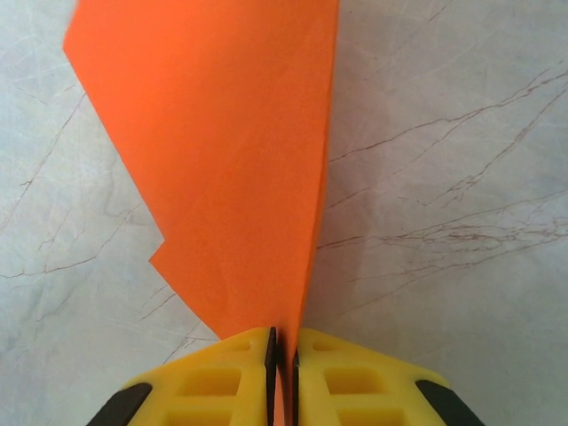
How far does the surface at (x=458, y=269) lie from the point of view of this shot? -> 85 mm
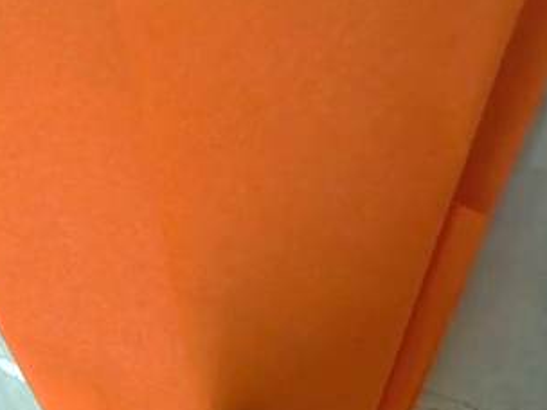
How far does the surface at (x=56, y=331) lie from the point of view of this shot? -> 95 mm
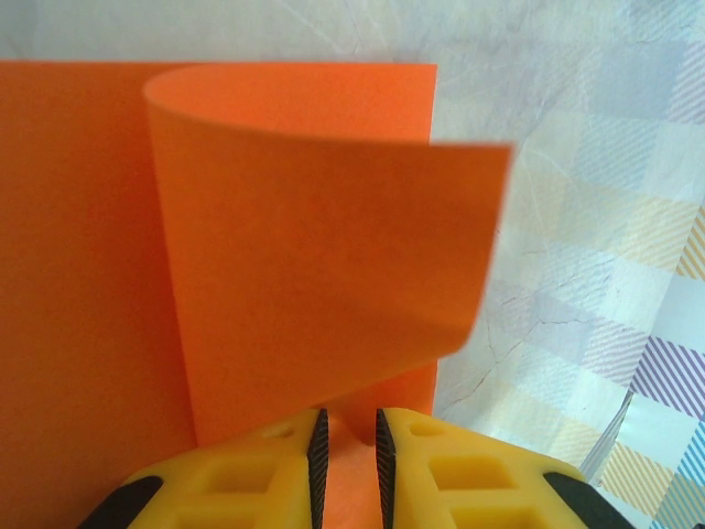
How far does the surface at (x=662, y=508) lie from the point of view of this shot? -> 602 mm
